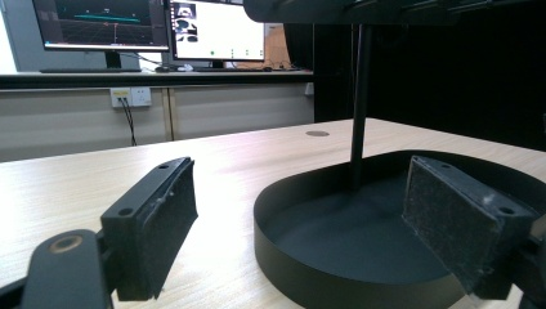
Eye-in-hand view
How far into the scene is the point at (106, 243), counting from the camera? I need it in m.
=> About 0.068 metres.
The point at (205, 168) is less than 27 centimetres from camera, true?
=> No
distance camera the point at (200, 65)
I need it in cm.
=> Looks like 171.6 centimetres.
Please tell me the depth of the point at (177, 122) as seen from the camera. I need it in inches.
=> That's 57.1 inches.
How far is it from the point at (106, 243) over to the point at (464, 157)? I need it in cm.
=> The distance is about 38.5 centimetres.
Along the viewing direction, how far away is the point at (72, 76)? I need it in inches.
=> That's 44.5 inches.
